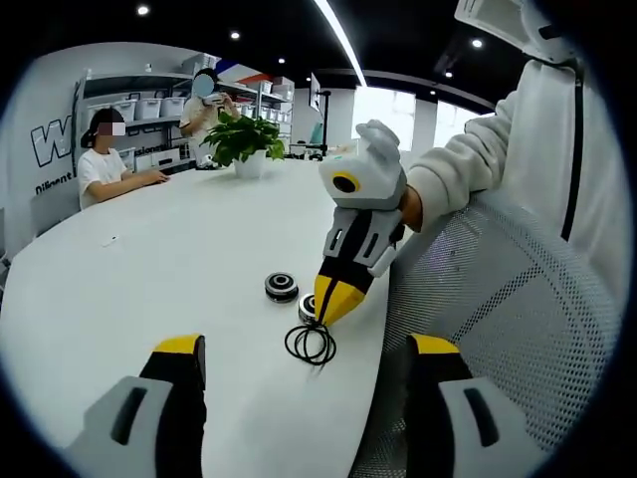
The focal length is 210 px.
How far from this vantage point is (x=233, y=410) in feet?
0.421

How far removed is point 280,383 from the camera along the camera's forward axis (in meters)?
0.160

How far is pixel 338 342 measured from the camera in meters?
0.209

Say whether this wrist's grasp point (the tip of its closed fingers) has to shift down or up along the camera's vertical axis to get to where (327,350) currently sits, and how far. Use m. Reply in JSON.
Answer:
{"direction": "down", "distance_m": 0.054}

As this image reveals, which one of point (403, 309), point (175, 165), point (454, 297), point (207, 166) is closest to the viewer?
point (454, 297)

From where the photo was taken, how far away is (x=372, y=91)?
424.6cm

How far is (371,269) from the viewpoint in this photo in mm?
185

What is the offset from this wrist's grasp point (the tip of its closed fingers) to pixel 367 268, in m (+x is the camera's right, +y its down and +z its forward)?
(0.046, -0.035, 0.072)

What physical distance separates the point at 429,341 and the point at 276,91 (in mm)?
4691

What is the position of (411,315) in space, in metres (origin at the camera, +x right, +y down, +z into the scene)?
(0.127, 0.095, 0.242)

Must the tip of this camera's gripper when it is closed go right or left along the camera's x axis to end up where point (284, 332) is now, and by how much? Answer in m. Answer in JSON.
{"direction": "left", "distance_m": 0.037}

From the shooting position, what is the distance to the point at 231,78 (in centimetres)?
266.2

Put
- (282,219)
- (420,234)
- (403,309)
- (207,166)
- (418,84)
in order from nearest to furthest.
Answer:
(403,309) → (420,234) → (282,219) → (207,166) → (418,84)

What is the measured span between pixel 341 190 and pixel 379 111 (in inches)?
221.87

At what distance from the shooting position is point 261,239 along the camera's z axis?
39.5 centimetres

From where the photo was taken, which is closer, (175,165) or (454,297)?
(454,297)

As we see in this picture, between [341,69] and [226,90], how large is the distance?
9.521 feet

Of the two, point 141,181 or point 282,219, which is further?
point 141,181

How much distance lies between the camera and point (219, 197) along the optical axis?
0.617 m

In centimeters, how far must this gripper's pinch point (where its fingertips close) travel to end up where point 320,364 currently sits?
9.2

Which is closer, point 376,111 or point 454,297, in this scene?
point 454,297

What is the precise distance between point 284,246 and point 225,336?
206 mm

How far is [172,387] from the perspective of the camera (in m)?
0.052

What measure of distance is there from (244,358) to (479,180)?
378 mm

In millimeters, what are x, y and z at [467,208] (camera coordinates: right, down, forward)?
(227, -50, 248)

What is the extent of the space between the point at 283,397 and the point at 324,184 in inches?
8.17

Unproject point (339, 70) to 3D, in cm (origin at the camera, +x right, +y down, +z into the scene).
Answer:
(60.6, -407.9, 370.3)
